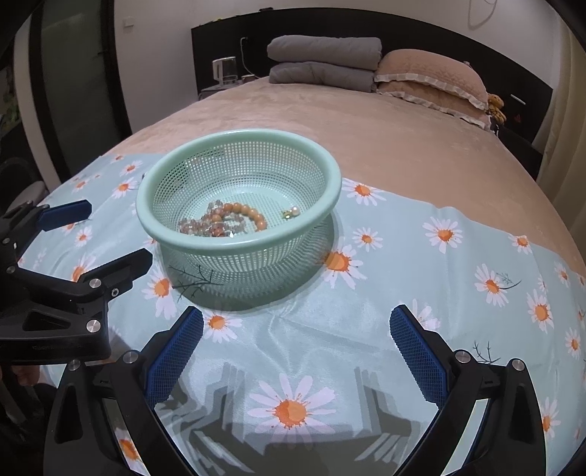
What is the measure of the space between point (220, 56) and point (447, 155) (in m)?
1.981

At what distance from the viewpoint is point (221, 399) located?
143 millimetres

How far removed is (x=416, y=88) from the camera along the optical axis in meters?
0.928

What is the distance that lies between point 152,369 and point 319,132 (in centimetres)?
52.2

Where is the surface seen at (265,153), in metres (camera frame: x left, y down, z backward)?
(0.037, -0.115, -0.303)

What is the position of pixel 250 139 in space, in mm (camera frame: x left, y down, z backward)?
(57, -133, -291)

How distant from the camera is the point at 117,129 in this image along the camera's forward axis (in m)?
1.233

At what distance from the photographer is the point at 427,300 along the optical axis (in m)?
0.202

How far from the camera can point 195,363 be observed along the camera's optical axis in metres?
0.163

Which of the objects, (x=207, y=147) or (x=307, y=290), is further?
(x=207, y=147)

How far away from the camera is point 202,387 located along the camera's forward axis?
14.8 cm

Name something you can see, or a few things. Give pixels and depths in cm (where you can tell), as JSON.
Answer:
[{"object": "daisy-print cloth", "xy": [407, 275], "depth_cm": 22.5}, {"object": "orange bead bracelet", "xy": [253, 212]}, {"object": "pearl earring", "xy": [293, 211]}, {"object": "pale pink bead bracelet", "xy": [192, 226]}, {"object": "mint-green mesh basket", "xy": [332, 173]}]

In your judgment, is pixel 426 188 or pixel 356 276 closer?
pixel 356 276

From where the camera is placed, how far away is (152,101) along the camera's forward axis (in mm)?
1417

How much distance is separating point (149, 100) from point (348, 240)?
2.020 m

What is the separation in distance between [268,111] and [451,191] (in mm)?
546

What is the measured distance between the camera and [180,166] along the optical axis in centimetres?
26.0

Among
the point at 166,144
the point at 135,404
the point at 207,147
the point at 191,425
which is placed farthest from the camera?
the point at 166,144
